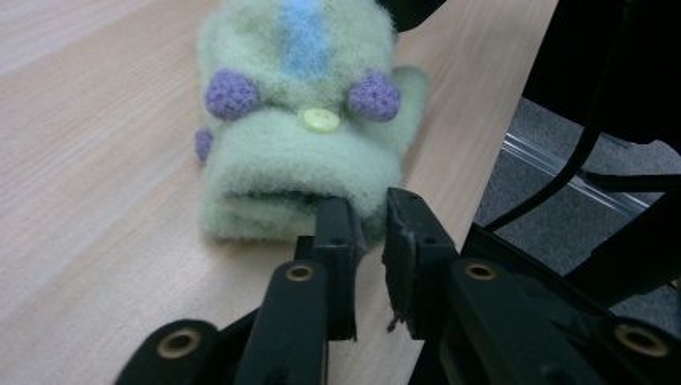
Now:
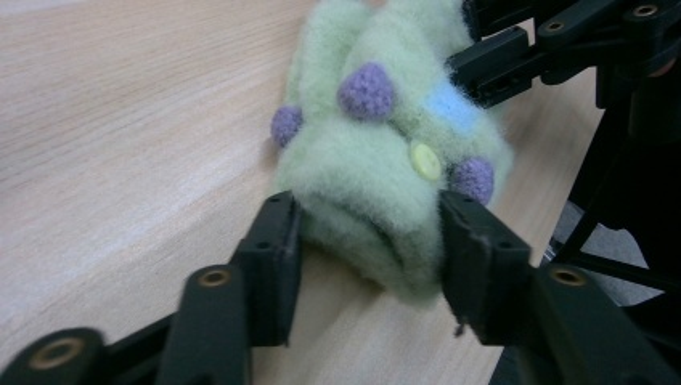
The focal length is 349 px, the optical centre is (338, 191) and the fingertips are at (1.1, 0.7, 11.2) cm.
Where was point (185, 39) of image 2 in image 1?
[111, 73]
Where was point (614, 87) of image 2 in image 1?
out of view
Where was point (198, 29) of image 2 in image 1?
[121, 62]
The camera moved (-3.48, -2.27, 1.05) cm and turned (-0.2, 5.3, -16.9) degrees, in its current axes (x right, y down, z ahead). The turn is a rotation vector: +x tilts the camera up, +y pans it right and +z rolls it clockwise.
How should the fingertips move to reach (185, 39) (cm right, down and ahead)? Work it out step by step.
In image 1: (111, 73)
Lens distortion: small
With the camera's turn undone = (111, 73) rotated by (0.2, -5.3, 16.9) degrees = (111, -6)
Disparity in x = 111 - 185 = -74 px
Pixels from centre = 111 - 338 = -227 px
Depth = (focal length * move right - pixels from centre * move ahead) / disparity = (349 * (-3.48) - (-227) * 1.05) / (-74) = (-1214.52 - (-238.35)) / (-74) = -976.17 / (-74) = 13.2 cm
Right of the camera = (x - centre x) * depth / focal length = (185 - 338) * 13.2 / 349 = -5.8 cm
Down from the camera = (y - centre y) * depth / focal length = (39 - 191) * 13.2 / 349 = -5.7 cm
From the fingertips = (right, down, depth) - fingertips = (-5.8, -5.7, 13.2) - (1.1, 0.7, 11.2) = (-6.9, -6.4, 2.0) cm
If I closed now, would that point be between the fingertips? no
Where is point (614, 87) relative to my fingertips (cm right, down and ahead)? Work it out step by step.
In image 1: out of view, so can't triangulate
Estimated depth ~ 14.2 cm
Right of the camera ~ 11.4 cm
Down from the camera ~ -4.3 cm
From the fingertips = (right, down, depth) - fingertips = (11.4, -4.3, 14.2) - (1.1, 0.7, 11.2) = (10.3, -5.0, 3.0) cm
If I closed now, would that point be between the fingertips? no
